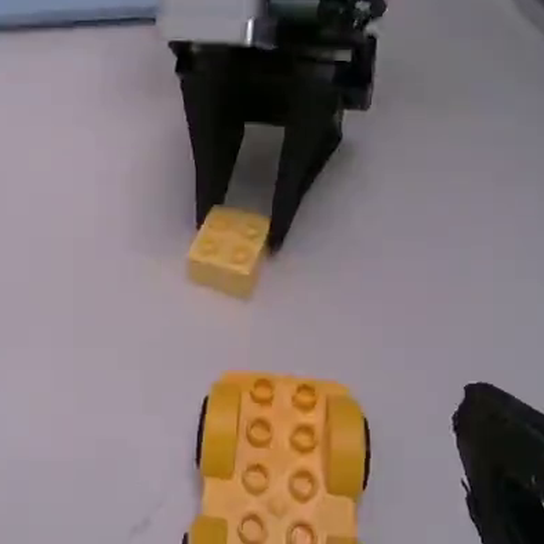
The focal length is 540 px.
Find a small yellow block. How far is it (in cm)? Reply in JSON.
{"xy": [225, 256], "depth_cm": 25.6}
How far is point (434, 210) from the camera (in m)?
0.296
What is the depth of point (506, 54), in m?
0.399
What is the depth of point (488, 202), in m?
0.299
